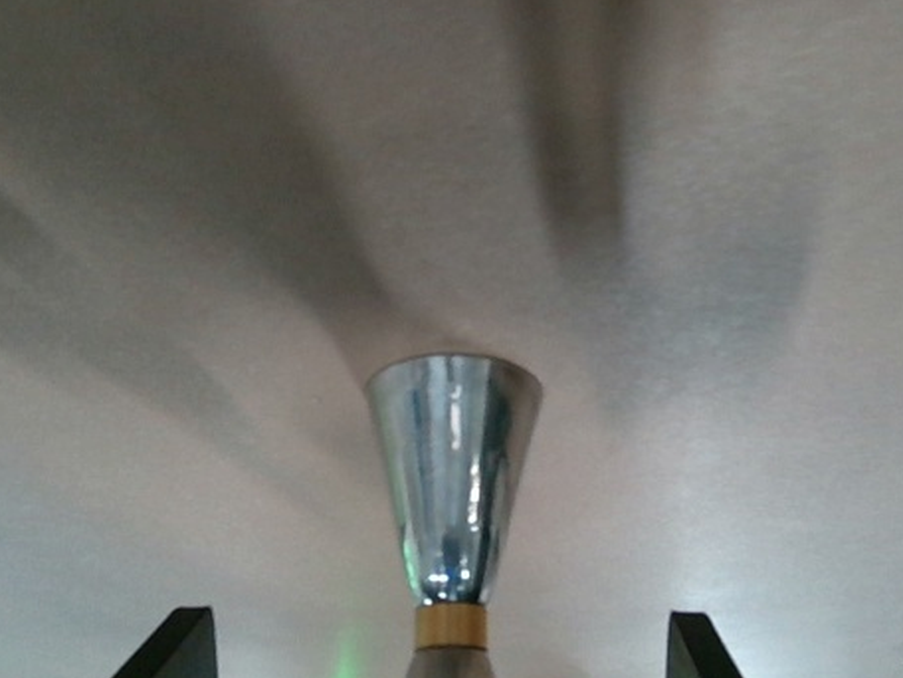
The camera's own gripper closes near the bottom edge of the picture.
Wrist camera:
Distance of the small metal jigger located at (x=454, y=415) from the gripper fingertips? ~5.2 cm.
